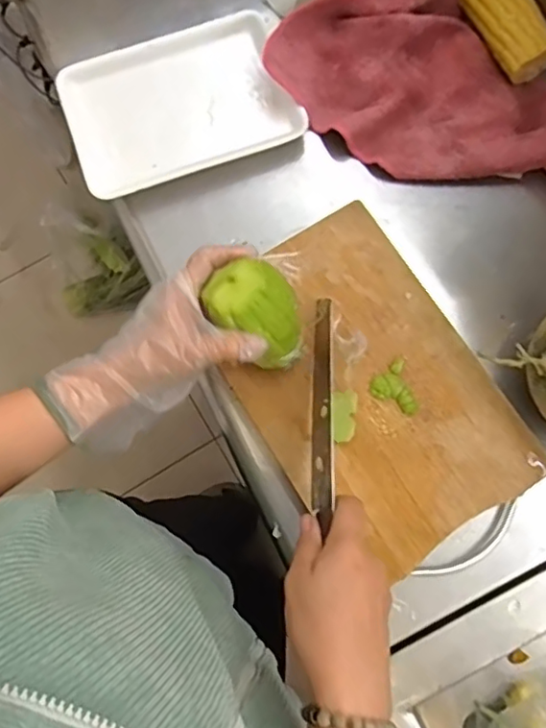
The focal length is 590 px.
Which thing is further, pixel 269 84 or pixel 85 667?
pixel 269 84

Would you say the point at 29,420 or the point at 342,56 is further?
the point at 342,56

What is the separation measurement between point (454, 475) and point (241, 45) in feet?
1.539

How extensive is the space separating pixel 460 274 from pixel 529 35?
9.14 inches

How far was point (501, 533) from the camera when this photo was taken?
1.693 feet

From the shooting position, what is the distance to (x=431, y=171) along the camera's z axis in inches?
22.54

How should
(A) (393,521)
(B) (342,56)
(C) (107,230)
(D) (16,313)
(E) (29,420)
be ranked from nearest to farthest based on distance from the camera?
(E) (29,420) → (A) (393,521) → (B) (342,56) → (C) (107,230) → (D) (16,313)

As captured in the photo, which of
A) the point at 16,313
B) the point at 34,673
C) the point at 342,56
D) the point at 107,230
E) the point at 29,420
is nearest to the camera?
the point at 34,673

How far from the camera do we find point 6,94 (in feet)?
4.627

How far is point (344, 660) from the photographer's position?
353 millimetres

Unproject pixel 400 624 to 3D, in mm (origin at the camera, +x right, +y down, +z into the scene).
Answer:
(105, 214, 504)

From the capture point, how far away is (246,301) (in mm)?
432

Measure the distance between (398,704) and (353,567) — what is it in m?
0.202

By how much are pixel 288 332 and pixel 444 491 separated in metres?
0.193

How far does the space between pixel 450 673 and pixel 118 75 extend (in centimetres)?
62.8

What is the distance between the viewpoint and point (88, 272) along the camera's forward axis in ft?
4.523

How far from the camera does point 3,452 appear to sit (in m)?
0.414

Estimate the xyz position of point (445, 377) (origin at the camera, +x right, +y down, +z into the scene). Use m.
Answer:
(0.151, 0.012, 0.527)

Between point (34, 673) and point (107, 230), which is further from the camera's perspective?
point (107, 230)

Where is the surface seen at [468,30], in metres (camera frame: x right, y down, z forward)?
(0.193, -0.329, 0.576)

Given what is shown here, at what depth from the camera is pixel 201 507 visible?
1138mm

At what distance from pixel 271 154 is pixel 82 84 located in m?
0.202

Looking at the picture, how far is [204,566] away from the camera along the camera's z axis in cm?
50.8
